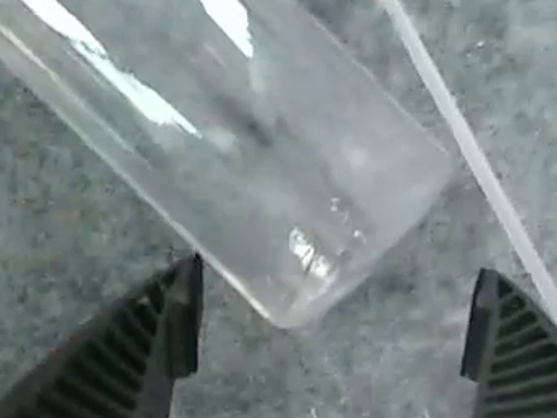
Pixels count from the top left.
Is the surface at (275,41) less than 7 centimetres out from the lens? True or false?
Answer:
False
Checking: how far is the surface at (141,7) from my camera right now? Tell me briefly.
Answer:
13.6 centimetres from the camera.
Distance of the surface at (213,275) from the lens? Answer in a sentence.
Answer:
I'd say 14.8 centimetres.
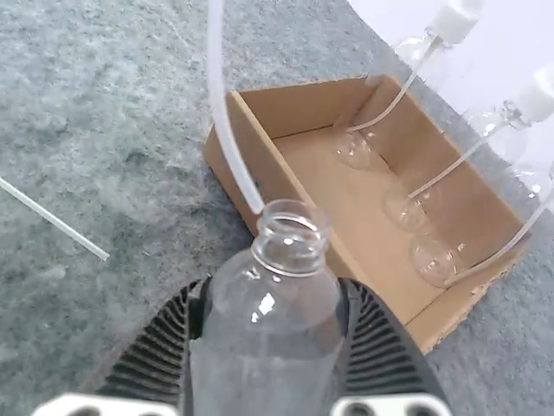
Is the surface at (491,159) less than 50 centimetres out from the lens? True or false?
Answer:
True
Checking: how far is the surface at (273,293) from my camera right now? Tell me briefly.
Answer:
10.5 centimetres from the camera.
Distance of the surface at (258,178) from the lens? Answer in a sentence.
Answer:
I'd say 20.6 centimetres.
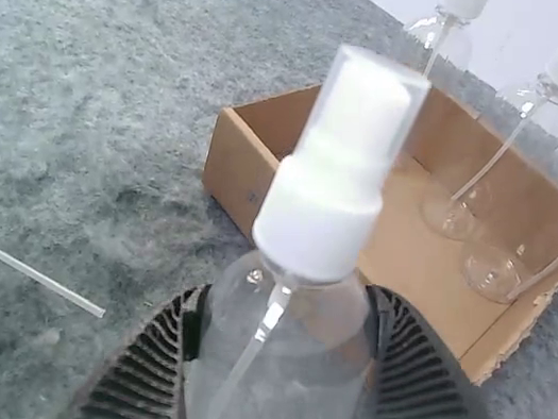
Is the surface at (384,161) less than 4 centimetres out from the lens? True or false?
Answer:
False
Checking: how far is the surface at (47,70) from my camera right now? Tell me briefly.
Answer:
29.1 centimetres from the camera.
Distance of the surface at (423,148) from the lens? Answer in a sentence.
Answer:
I'd say 32.4 centimetres.
